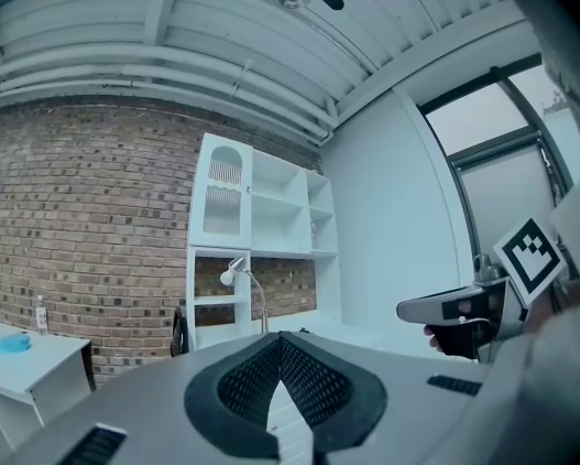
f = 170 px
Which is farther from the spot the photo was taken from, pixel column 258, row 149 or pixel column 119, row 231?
Pixel column 258, row 149
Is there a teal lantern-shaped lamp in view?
No
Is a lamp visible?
Yes
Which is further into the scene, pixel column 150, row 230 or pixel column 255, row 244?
Pixel column 255, row 244
